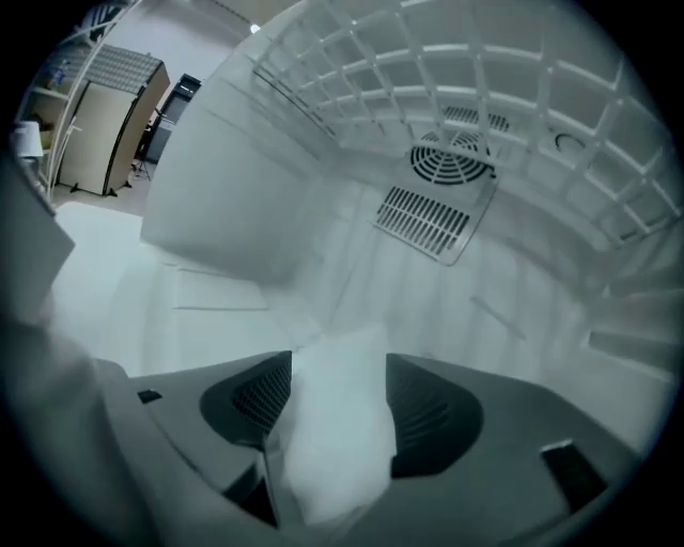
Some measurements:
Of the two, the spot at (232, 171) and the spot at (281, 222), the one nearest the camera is the spot at (232, 171).
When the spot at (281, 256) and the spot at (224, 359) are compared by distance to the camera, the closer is the spot at (224, 359).
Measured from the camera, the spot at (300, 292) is 19cm away.
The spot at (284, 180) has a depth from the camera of 18cm.
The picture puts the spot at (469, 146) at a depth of 9cm.
